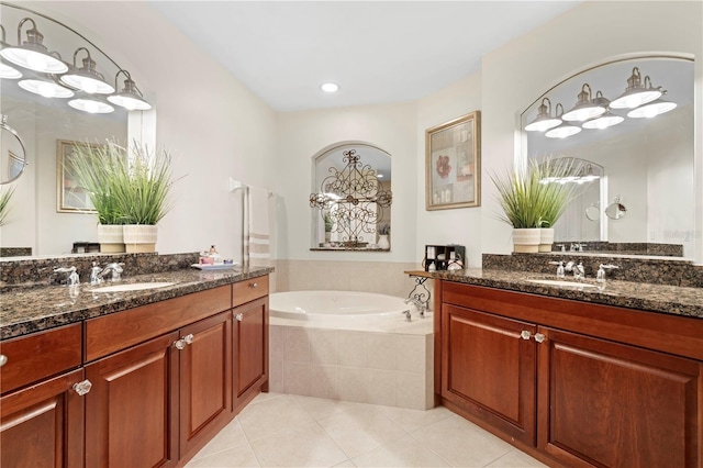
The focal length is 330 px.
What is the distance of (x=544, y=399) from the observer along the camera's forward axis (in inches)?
59.1

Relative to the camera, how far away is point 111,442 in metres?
1.08

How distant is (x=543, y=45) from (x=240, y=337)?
2.67m

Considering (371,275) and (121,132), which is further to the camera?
(371,275)

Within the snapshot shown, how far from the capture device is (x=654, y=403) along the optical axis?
117cm

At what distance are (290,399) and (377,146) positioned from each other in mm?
2506

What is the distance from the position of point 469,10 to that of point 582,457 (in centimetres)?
240

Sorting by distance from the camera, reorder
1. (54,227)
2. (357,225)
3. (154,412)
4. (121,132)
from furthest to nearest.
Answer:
(357,225)
(121,132)
(54,227)
(154,412)

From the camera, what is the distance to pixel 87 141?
5.43 feet

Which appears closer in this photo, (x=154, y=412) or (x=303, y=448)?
(x=154, y=412)

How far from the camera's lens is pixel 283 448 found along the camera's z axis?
66.6 inches

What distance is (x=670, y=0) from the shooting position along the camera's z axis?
63.9 inches

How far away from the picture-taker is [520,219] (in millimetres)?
2168

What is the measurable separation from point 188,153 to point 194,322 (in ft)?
4.30

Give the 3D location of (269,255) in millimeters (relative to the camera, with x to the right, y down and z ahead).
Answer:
(-817, 214, 3268)

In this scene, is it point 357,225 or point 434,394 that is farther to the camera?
point 357,225

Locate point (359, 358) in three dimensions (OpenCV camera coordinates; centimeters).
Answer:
(5, 82, 216)

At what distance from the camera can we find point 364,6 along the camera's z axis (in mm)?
1966

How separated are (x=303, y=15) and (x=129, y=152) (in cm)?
133

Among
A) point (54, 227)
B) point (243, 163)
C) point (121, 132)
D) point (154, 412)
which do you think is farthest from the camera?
point (243, 163)

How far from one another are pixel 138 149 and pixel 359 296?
226 centimetres

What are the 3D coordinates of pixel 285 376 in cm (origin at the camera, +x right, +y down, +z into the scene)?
(-46, 99, 228)

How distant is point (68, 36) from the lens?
5.22 feet
